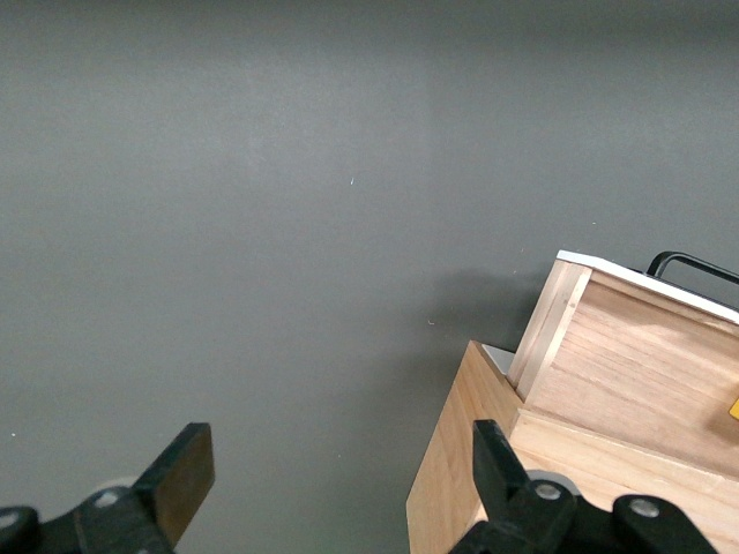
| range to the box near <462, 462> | 47 cm |
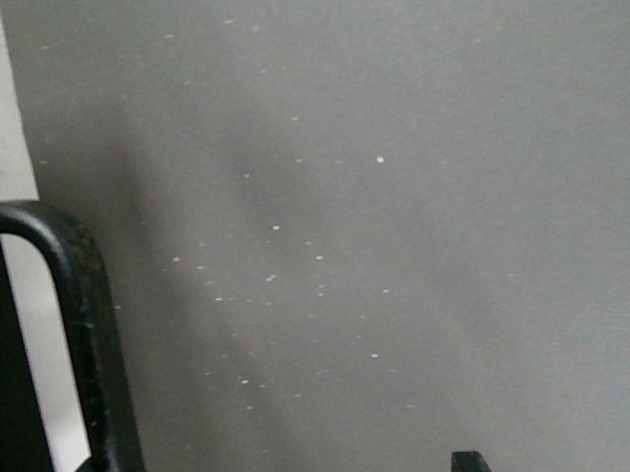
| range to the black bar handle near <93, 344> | 12 cm |
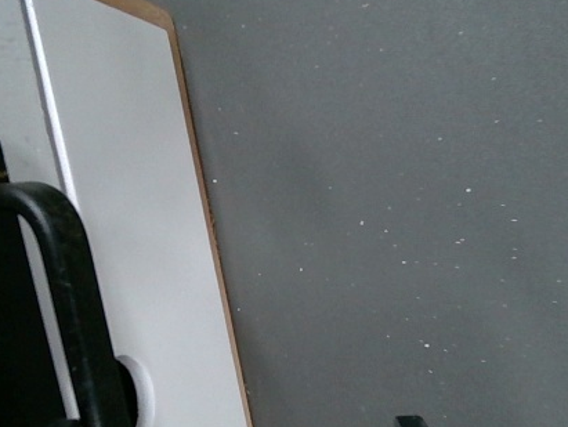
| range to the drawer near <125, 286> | 20 cm |
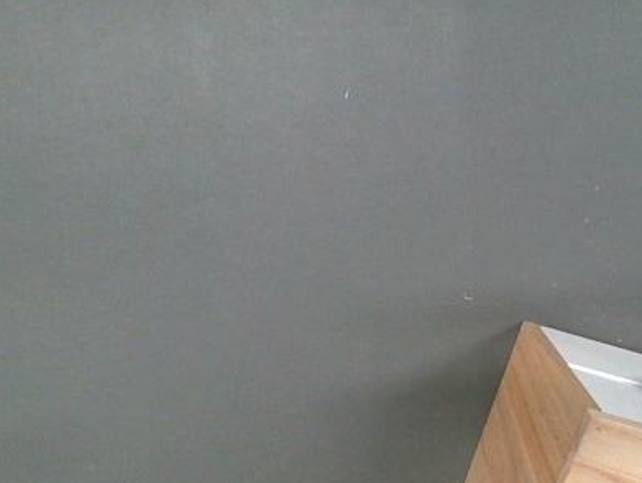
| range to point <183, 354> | 60 cm |
